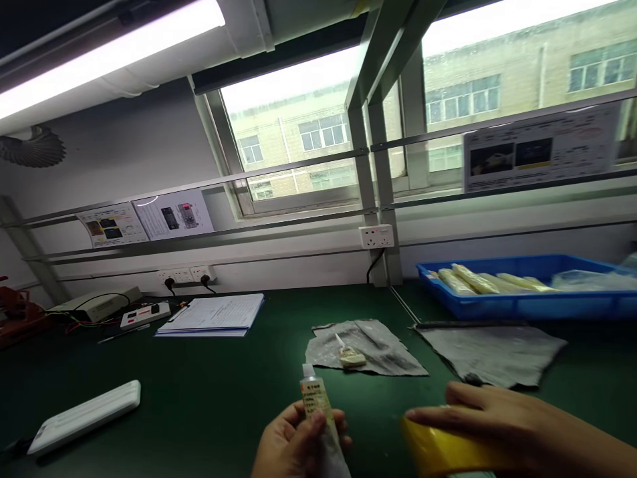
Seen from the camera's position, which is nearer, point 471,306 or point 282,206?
point 471,306

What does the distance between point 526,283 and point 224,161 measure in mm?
1021

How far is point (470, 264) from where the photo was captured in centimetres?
71.9

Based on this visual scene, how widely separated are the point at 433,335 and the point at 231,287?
2.302 ft

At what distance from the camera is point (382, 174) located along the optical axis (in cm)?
64.9

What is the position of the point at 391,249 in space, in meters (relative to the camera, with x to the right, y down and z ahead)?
(0.222, 0.046, 0.718)

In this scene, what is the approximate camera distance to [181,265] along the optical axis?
2.665ft

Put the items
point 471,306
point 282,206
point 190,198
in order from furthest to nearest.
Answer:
point 282,206, point 190,198, point 471,306

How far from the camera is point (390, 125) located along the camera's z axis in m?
0.79

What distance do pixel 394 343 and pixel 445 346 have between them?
9.4 centimetres

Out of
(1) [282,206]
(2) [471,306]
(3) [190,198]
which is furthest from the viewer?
(1) [282,206]

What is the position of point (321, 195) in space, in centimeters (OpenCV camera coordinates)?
(0.6, -23.1, 85.9)

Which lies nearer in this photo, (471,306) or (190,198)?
(471,306)

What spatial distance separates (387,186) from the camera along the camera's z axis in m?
0.67

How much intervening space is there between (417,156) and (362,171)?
0.761 feet

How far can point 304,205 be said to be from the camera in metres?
0.82

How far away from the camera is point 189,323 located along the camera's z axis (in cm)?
59.7

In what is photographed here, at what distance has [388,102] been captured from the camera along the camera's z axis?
744 mm

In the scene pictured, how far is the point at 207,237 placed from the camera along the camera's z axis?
0.74m

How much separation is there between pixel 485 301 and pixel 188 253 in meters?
0.94

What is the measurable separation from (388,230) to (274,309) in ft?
2.43

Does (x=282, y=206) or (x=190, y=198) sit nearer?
(x=190, y=198)

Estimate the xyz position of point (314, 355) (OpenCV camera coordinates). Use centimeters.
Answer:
(-1.1, 33.6, 46.0)
